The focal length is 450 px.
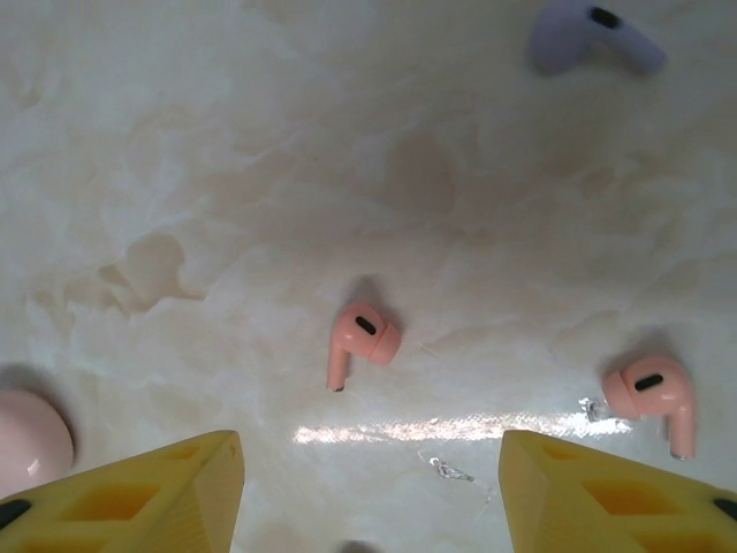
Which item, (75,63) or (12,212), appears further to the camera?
(12,212)

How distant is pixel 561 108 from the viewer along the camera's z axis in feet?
0.400

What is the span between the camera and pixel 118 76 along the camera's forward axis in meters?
0.154

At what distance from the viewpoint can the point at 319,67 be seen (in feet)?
0.447

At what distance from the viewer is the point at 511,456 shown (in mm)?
86

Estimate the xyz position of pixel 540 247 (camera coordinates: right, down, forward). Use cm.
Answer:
(4.9, -1.0, 13.0)

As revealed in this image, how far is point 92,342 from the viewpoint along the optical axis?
0.180m

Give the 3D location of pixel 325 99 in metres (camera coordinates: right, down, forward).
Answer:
(-0.013, -0.055, 0.138)

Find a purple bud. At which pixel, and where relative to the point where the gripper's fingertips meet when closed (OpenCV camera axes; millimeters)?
[593, 35], offset (53, -94, 14)

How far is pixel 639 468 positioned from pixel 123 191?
172 millimetres

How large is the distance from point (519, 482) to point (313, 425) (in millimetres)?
93

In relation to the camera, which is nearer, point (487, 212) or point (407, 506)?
point (487, 212)

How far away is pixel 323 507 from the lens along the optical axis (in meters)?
0.166

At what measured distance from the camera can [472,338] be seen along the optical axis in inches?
5.51

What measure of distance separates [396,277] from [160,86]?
0.333ft

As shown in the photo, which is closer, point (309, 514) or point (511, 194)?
point (511, 194)

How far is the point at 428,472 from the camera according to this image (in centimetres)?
15.3

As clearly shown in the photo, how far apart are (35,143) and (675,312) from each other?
22.3cm
